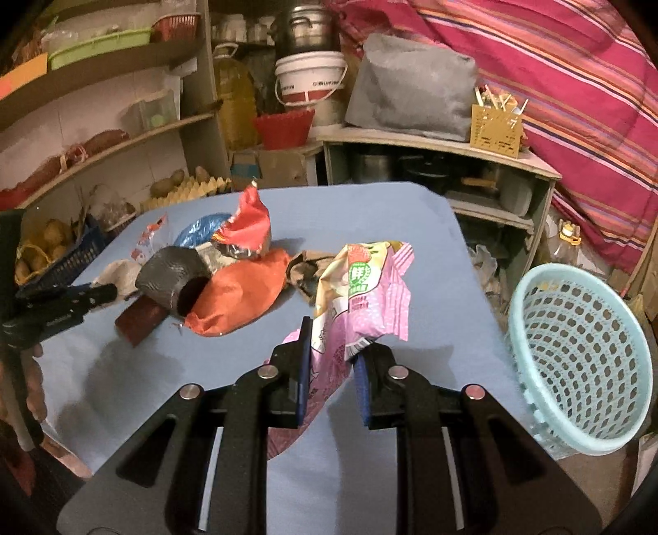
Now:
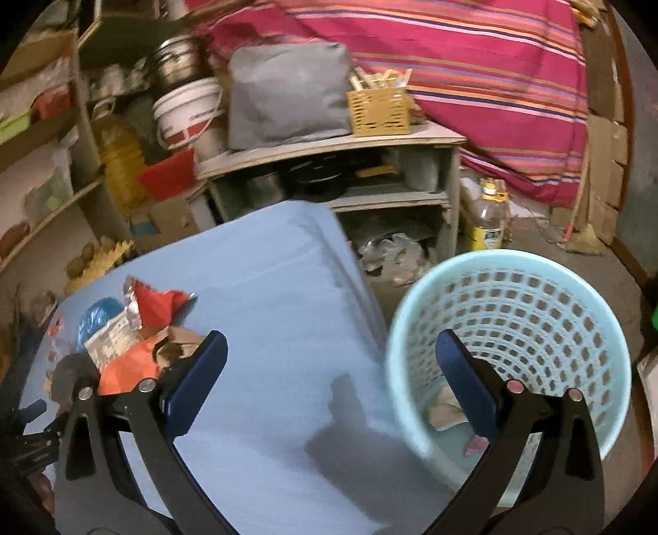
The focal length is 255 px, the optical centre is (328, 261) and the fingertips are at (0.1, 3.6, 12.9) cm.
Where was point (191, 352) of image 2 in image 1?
[326, 265]
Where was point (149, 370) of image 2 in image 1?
[269, 280]
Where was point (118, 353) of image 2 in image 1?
[227, 263]
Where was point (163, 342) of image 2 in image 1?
[299, 259]
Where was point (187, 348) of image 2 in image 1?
[323, 263]
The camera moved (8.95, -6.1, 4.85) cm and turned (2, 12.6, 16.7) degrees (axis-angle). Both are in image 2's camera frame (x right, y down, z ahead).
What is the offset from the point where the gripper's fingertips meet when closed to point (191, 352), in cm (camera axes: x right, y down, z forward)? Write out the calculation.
Match in image 1: (326, 265)
Lens distortion: too large to triangulate
Depth by eye ≈ 20.6 cm
Right of the camera ≈ -13.1 cm
Down from the camera ≈ 8.6 cm
From the fingertips = (right, down, depth) − fingertips = (-13.1, 8.6, 20.6) − (0.1, 3.6, 12.9) = (-13.2, 5.0, 7.7) cm
Would closing now pinch that exact spot? no
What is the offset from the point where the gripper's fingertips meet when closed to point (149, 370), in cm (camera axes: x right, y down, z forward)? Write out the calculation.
Match in image 1: (269, 280)
Lens distortion: too large to triangulate
Depth by eye ≈ 20.4 cm
Right of the camera ≈ -19.2 cm
Down from the camera ≈ 11.6 cm
From the fingertips = (right, down, depth) − fingertips = (-19.2, 11.6, 20.4) − (0.1, 3.6, 12.9) = (-19.3, 8.0, 7.5) cm
Would closing now pinch that exact spot? no
